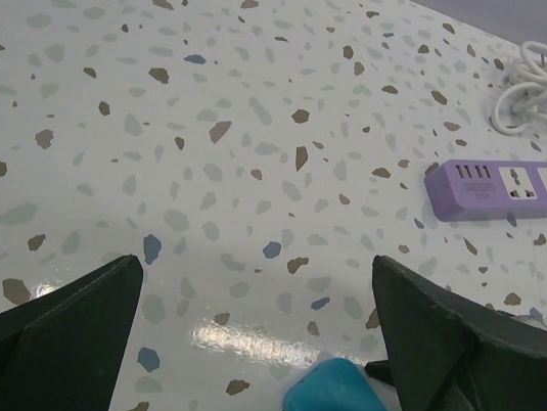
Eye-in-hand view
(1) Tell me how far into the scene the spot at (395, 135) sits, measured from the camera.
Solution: Approx. 39.1cm
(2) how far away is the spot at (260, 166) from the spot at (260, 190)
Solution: Approx. 2.3cm
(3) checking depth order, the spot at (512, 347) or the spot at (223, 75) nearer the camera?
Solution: The spot at (512, 347)
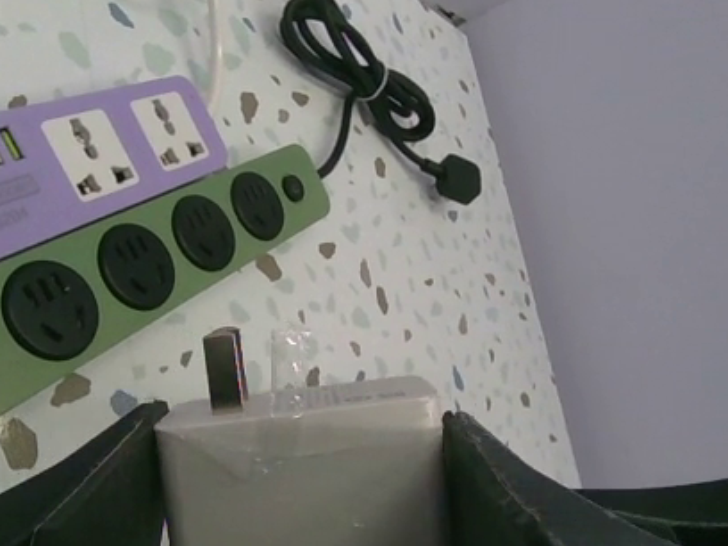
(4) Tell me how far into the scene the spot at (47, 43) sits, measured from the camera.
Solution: Approx. 31.4cm
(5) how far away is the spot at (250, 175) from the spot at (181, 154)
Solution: Approx. 4.6cm
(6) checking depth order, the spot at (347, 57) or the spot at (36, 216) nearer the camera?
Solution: The spot at (36, 216)
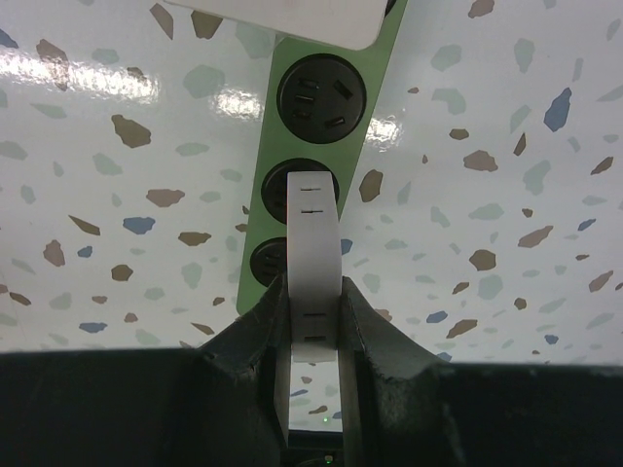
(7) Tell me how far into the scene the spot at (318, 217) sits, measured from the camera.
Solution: Approx. 13.4cm
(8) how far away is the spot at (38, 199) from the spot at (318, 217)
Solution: Approx. 17.4cm
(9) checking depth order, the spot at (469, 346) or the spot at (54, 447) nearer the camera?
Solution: The spot at (54, 447)
